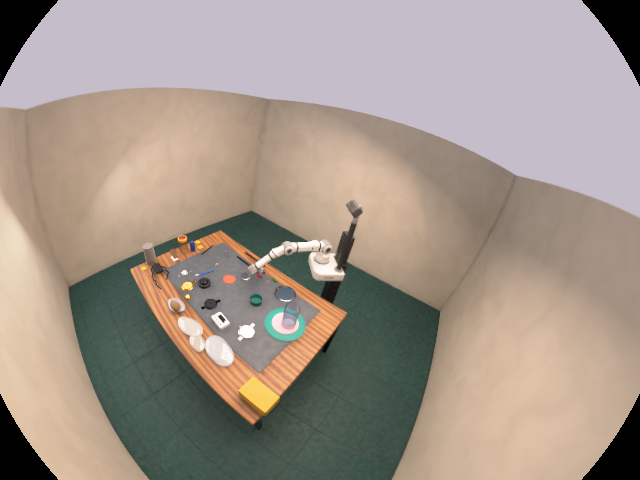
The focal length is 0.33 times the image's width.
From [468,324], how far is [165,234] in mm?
4760

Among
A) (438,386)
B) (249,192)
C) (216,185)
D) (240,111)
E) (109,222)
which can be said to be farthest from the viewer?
(249,192)

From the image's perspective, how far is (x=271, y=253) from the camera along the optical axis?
178.2cm

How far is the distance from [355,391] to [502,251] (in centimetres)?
232.3

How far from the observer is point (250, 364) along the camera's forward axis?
127.1 cm

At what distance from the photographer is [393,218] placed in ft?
10.68

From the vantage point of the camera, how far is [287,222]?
445.2 centimetres

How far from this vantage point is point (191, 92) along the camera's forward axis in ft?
7.57

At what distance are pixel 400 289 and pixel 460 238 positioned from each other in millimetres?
1410

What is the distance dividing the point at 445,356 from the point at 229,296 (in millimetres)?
2554

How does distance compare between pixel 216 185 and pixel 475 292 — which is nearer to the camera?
pixel 475 292

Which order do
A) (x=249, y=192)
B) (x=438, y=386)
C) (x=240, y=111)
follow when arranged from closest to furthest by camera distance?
(x=438, y=386) < (x=240, y=111) < (x=249, y=192)

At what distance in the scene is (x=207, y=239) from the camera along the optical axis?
2.38 metres

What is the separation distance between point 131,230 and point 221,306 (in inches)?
95.42

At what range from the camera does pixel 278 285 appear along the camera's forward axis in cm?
202.9

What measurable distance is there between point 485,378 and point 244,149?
4929 mm

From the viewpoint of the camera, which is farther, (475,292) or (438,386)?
(475,292)

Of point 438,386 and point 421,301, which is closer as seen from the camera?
point 438,386

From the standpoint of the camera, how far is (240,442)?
117.9 centimetres

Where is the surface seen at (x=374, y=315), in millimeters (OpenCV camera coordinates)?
(805, 1115, 2957)

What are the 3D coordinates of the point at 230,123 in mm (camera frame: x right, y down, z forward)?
(-1628, -2119, 3258)

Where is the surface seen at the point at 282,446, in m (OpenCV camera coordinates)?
(-0.333, 1.832, 1.245)

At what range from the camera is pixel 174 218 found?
3.17 metres
